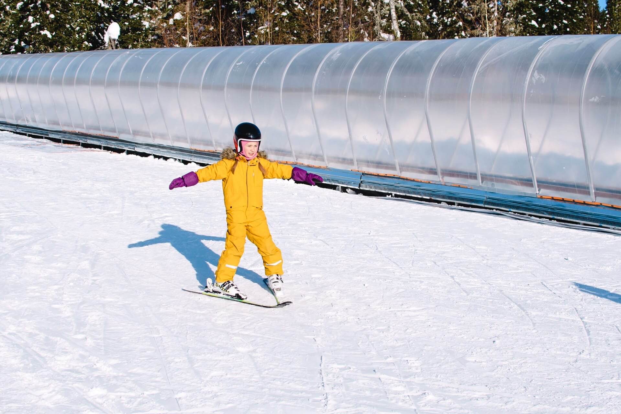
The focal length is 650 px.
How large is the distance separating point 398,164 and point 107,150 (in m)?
9.96

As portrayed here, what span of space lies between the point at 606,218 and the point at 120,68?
46.2ft

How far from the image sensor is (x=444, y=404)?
13.6ft

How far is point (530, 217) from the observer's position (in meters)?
10.3

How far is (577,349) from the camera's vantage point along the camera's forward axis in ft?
16.8

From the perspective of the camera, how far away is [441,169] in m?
11.8

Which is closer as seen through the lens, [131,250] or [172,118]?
[131,250]

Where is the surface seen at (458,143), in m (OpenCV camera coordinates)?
(2.64, -1.14, 11.59)

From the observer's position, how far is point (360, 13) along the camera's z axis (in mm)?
39000

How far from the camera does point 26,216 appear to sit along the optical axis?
9836 mm

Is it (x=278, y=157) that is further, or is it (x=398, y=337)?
(x=278, y=157)

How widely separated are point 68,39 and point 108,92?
28407mm

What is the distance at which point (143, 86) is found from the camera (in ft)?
58.5

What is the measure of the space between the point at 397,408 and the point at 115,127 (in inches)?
644

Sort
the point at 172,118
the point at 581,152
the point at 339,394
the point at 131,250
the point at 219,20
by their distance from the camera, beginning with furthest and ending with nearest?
the point at 219,20 > the point at 172,118 > the point at 581,152 > the point at 131,250 > the point at 339,394

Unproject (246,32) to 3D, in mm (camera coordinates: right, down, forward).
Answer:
(-4358, -11873, 44094)

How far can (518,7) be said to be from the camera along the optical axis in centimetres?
4469

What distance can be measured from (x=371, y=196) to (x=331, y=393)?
8.28 metres

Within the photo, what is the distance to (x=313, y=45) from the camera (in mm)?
15047

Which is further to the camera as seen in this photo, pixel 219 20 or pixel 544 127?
pixel 219 20

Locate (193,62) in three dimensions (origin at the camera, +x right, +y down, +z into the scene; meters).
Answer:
(-3.07, -3.78, 16.97)

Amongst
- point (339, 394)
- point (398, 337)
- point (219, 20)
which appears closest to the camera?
point (339, 394)

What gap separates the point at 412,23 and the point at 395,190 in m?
30.7
